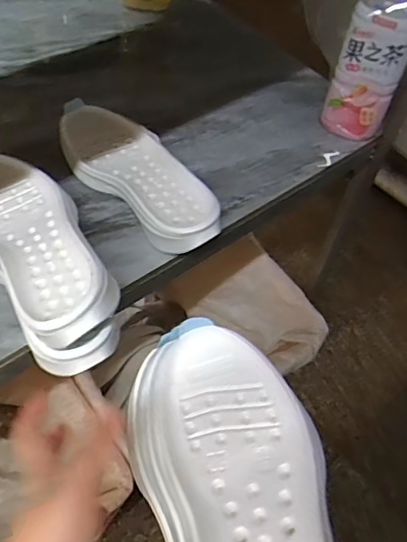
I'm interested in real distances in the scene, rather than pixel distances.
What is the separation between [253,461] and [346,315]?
1.413 m

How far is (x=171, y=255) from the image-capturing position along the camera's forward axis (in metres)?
0.553

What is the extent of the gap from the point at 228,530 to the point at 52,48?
72.4 centimetres

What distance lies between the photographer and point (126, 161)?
2.028 ft

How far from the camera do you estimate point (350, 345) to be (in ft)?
5.333

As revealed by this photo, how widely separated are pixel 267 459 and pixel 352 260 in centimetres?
153.0

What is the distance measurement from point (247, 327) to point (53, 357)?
0.758 m

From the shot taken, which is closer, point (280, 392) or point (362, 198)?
point (280, 392)

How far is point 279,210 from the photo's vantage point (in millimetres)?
1877

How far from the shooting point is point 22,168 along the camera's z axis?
1.762 ft

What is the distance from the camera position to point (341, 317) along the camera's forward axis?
5.528 feet

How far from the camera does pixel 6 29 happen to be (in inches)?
31.53

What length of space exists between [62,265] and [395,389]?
1.335 m

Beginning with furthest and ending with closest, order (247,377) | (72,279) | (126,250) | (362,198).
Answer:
(362,198)
(126,250)
(72,279)
(247,377)

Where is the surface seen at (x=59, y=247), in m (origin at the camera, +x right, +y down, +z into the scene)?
(-0.134, -0.022, 0.467)

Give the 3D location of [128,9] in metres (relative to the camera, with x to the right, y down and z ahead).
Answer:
(-0.131, -0.459, 0.866)

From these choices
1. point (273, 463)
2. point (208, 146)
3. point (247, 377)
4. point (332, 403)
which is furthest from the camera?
point (332, 403)

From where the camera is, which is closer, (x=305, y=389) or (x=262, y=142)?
(x=262, y=142)

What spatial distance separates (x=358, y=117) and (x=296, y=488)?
0.505 meters

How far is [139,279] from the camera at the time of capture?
0.545m

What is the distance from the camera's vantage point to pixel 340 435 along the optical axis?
1.451 meters

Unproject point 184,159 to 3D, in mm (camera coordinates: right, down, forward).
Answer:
(-25, -147, 662)

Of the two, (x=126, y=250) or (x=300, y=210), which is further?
(x=300, y=210)
